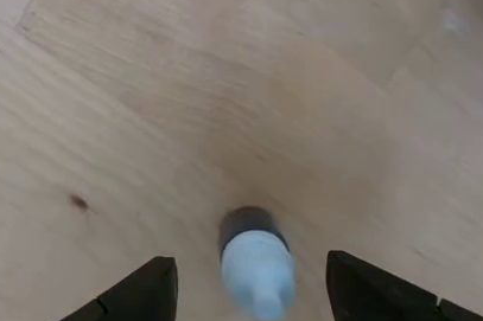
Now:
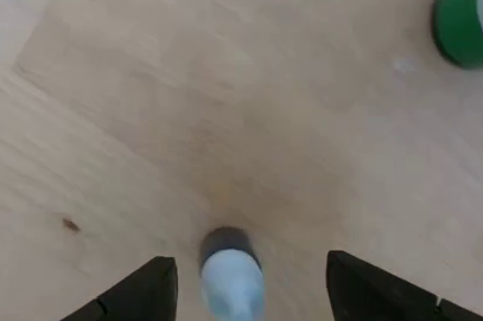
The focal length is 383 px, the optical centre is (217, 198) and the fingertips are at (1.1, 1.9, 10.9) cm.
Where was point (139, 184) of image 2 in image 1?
[153, 157]
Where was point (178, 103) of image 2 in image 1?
[197, 67]
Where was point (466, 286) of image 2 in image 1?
out of view
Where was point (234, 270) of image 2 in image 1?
[258, 254]
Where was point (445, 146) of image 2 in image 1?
out of view
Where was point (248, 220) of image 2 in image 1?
[273, 199]
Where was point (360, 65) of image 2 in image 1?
[407, 25]
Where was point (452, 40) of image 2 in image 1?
out of view
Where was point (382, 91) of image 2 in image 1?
[432, 55]
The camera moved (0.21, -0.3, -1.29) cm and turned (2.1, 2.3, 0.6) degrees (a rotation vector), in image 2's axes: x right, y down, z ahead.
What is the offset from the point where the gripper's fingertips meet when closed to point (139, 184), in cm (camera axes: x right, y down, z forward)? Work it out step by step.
Same point in image 1: (153, 157)
Lens distortion: small
Without the rotation = (153, 157) rotated by (-2.1, -2.3, -0.6) degrees = (137, 172)
Shift in y = 172 - 184 = -12 px
Pixels from centre = 172 - 198 = -26 px
Depth = (focal length * move down - pixels from centre * move ahead) / shift = (383 * (-0.3) - (-26) * (-1.29)) / (-12) = (-114.9 - 33.54) / (-12) = -148.44 / (-12) = 12.4 cm
Right of the camera = (x - centre x) * depth / focal length = (139 - 217) * 12.4 / 383 = -2.5 cm
Down from the camera = (y - centre y) * depth / focal length = (184 - 198) * 12.4 / 383 = -0.5 cm
From the fingertips = (right, down, depth) - fingertips = (-2.5, -0.5, 12.4) - (1.1, 1.9, 10.9) = (-3.6, -2.4, 1.5) cm
Between the fingers? no
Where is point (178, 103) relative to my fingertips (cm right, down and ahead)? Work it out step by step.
Same point in image 1: (197, 67)
Lens distortion: small
Without the rotation = (197, 67) rotated by (-2.1, -2.3, -0.6) degrees = (181, 82)
Shift in y = 82 - 103 = -21 px
Pixels from centre = 82 - 198 = -116 px
Depth = (focal length * move down - pixels from centre * move ahead) / shift = (383 * (-0.3) - (-116) * (-1.29)) / (-21) = (-114.9 - 149.64) / (-21) = -264.54 / (-21) = 12.6 cm
Right of the camera = (x - centre x) * depth / focal length = (178 - 217) * 12.6 / 383 = -1.3 cm
Down from the camera = (y - centre y) * depth / focal length = (103 - 198) * 12.6 / 383 = -3.1 cm
From the fingertips = (right, down, depth) - fingertips = (-1.3, -3.1, 12.6) - (1.1, 1.9, 10.9) = (-2.4, -5.0, 1.7) cm
Between the fingers? no
